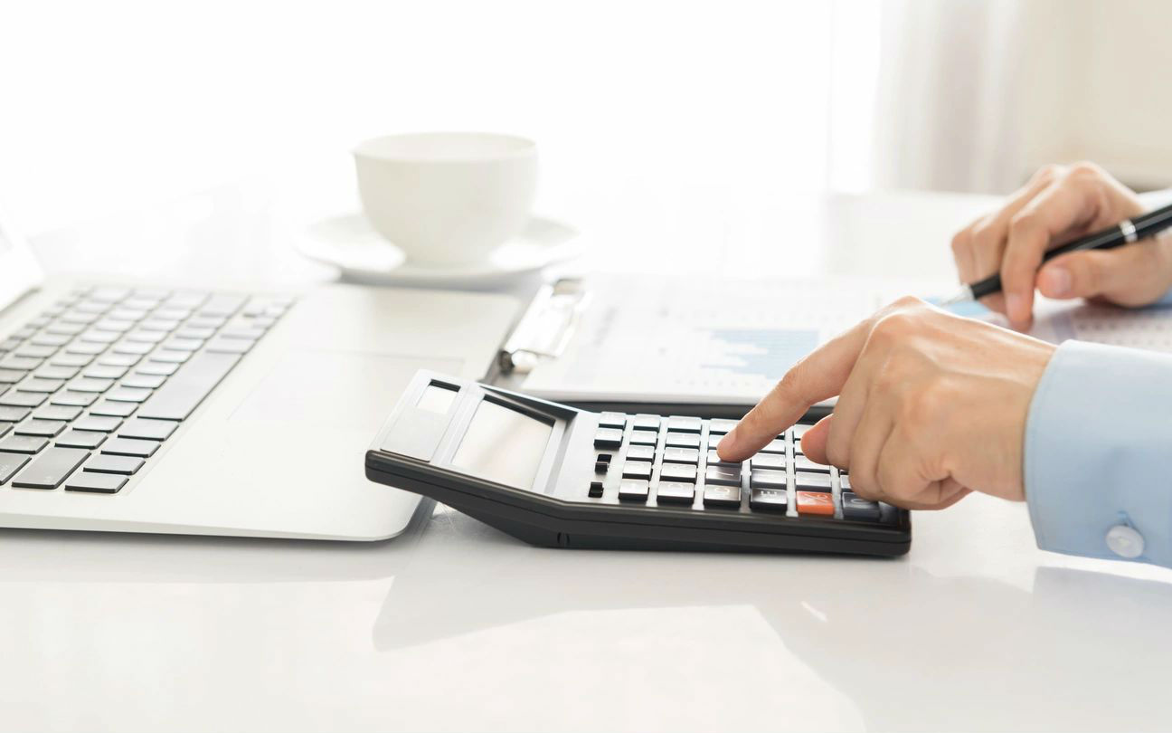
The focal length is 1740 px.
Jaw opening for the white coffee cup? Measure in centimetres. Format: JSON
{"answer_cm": 8.8}

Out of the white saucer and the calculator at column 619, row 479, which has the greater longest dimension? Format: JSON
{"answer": "calculator"}

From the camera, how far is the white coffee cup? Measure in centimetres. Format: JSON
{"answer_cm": 85.8}

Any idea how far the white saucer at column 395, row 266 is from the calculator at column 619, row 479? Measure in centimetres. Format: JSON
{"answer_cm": 29.7}

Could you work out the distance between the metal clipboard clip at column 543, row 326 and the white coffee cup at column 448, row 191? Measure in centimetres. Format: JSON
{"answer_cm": 10.4}

